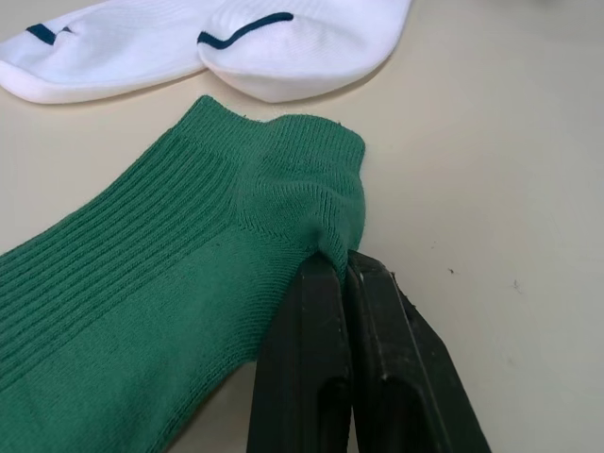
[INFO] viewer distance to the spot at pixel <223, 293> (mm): 94
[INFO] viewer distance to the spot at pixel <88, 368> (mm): 87
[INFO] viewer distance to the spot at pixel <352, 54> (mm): 167
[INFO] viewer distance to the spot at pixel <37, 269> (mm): 102
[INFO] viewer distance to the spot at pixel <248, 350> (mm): 83
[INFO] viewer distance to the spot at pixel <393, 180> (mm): 127
